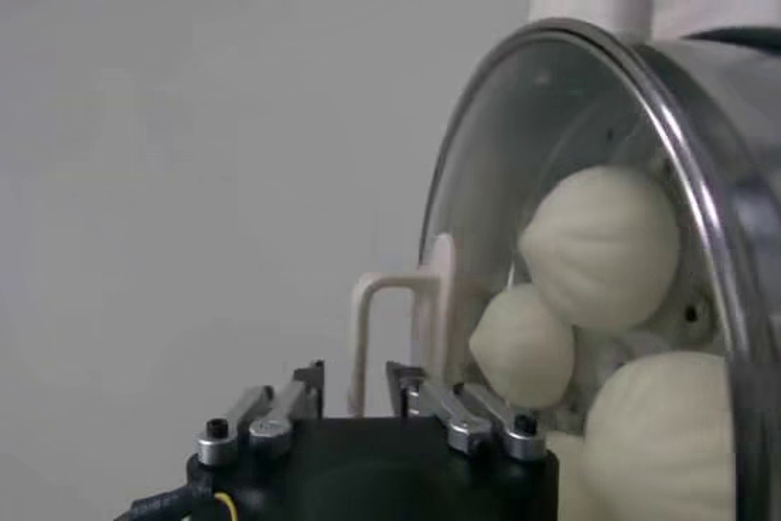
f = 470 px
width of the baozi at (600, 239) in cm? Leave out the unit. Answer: 6.6
